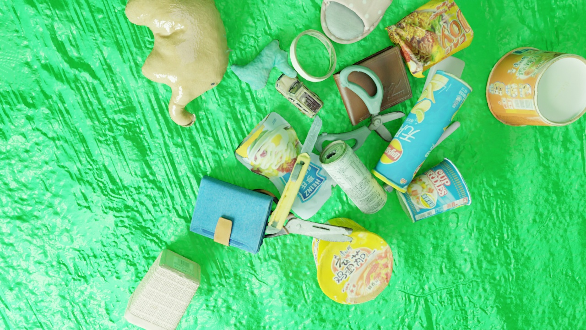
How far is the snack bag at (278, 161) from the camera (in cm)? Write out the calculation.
Opposite edges: (252, 129), (326, 201)
Real size across the line of sight ≈ 18.5 cm
Apparent size = √((326 - 252)² + (201 - 129)²) = 103 px
Focal length ≈ 420 px
Distance from the camera = focal length × real size / apparent size = 420 × 18.5 / 103 = 75.4 cm
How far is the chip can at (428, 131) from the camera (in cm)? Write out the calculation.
Opposite edges: (456, 76), (389, 185)
Real size across the line of sight ≈ 22.3 cm
Apparent size = √((456 - 389)² + (185 - 76)²) = 128 px
Distance from the camera = focal length × real size / apparent size = 420 × 22.3 / 128 = 73.2 cm
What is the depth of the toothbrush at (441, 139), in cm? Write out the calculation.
Opposite edges: (385, 190), (459, 122)
Real size across the line of sight ≈ 19.2 cm
Apparent size = √((459 - 385)² + (190 - 122)²) = 100 px
Distance from the camera = focal length × real size / apparent size = 420 × 19.2 / 100 = 80.6 cm
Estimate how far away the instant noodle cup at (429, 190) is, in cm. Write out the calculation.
Opposite edges: (403, 209), (463, 179)
Real size across the line of sight ≈ 12.6 cm
Apparent size = √((463 - 403)² + (209 - 179)²) = 67 px
Distance from the camera = focal length × real size / apparent size = 420 × 12.6 / 67 = 79.0 cm
